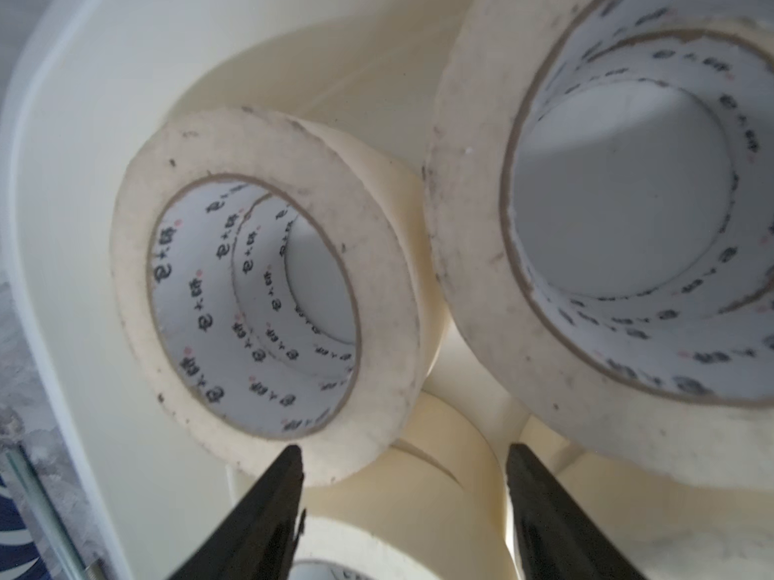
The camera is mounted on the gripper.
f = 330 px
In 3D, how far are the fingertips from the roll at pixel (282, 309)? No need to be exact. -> My estimate: 11 centimetres.
